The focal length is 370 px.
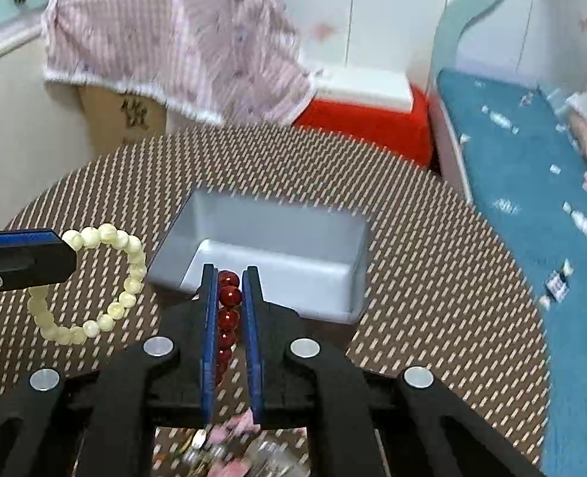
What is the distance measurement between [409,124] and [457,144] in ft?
0.875

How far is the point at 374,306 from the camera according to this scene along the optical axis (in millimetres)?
303

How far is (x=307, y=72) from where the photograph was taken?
4.341ft

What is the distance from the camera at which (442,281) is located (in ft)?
1.059

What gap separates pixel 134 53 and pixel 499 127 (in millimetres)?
1187

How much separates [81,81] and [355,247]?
1.037 metres

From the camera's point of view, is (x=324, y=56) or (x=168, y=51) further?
(x=324, y=56)

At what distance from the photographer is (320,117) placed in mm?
1300

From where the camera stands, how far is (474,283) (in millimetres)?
319

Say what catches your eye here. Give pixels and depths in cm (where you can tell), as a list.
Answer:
- red bracelet [229, 310]
- grey box [276, 256]: 32.6 cm

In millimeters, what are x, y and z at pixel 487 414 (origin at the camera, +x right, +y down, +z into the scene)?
(155, 140, 234)

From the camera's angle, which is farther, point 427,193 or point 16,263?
point 427,193

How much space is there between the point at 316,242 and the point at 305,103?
108.7cm

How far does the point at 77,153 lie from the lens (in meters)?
1.085

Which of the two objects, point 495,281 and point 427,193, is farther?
point 427,193

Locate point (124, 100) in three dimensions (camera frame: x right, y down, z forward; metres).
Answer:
(-0.512, -0.419, 0.981)

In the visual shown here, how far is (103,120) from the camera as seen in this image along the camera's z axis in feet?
3.453

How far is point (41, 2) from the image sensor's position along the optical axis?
765 mm
